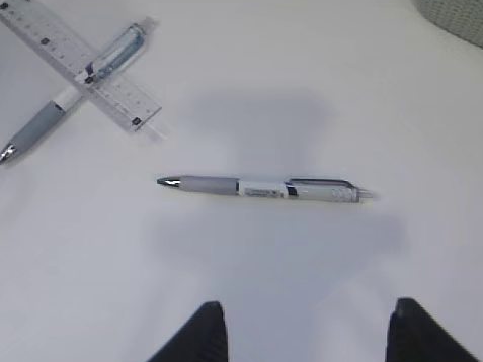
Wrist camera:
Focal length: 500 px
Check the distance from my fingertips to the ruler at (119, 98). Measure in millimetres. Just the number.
288
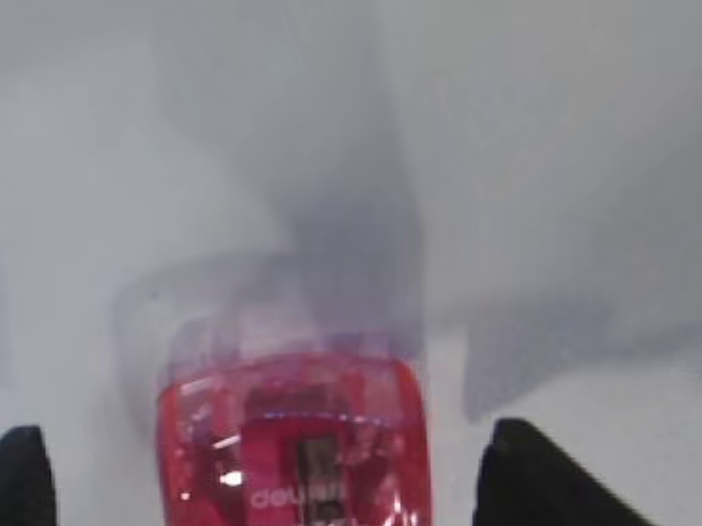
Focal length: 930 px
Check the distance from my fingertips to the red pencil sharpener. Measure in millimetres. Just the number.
4
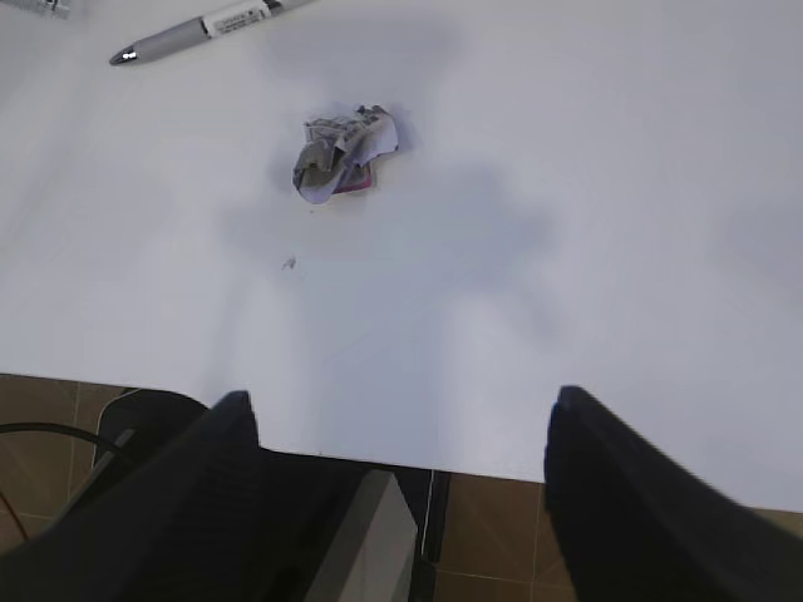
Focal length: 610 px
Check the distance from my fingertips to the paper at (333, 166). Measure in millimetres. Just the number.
194
